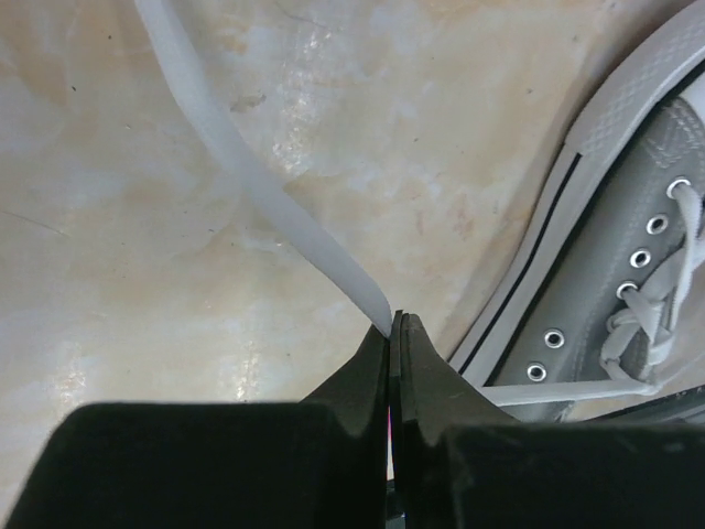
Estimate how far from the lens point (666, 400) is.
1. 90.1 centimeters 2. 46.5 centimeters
2. 46.5 centimeters
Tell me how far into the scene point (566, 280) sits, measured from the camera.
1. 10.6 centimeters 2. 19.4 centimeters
2. 19.4 centimeters
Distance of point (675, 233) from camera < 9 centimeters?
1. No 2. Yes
1. No
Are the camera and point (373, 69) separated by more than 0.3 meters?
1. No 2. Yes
1. No
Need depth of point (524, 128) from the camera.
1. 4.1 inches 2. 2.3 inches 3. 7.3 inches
3. 7.3 inches
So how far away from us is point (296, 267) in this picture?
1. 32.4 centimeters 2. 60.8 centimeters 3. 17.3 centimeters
3. 17.3 centimeters
